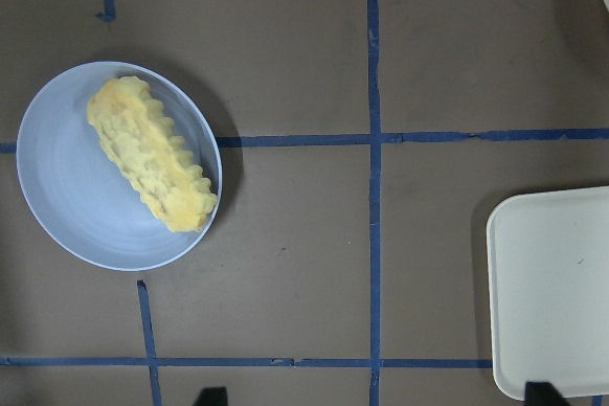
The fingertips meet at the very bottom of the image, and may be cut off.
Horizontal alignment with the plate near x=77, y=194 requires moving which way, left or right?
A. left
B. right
A
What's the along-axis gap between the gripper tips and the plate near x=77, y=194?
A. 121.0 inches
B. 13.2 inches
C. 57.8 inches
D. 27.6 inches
B
